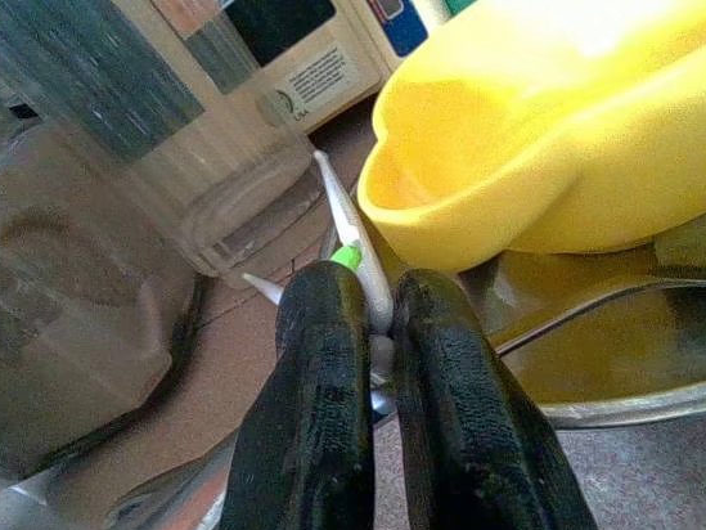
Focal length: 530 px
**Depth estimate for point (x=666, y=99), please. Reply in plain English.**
Roughly 93mm.

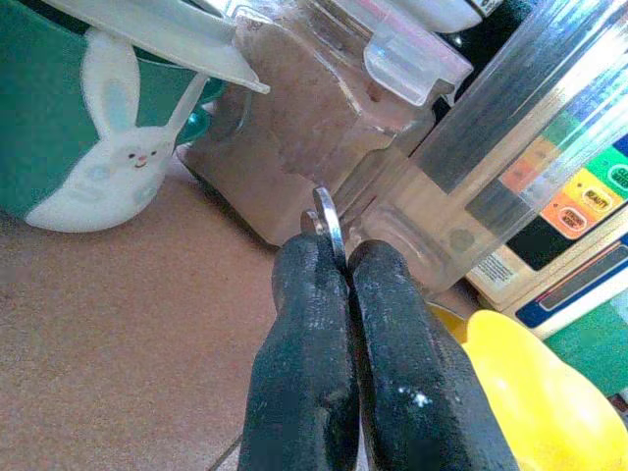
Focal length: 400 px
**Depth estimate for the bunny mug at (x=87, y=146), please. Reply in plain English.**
Roughly 143mm.

